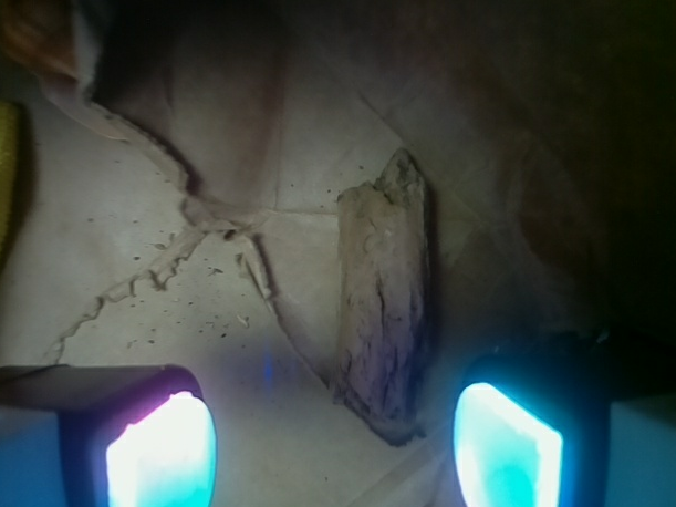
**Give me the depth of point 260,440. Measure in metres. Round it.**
0.10 m

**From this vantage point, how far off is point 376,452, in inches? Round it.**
4 in

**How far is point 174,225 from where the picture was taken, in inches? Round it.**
4 in

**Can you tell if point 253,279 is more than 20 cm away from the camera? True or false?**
false

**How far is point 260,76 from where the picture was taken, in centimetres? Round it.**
10 cm

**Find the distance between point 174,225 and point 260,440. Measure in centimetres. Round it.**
7 cm

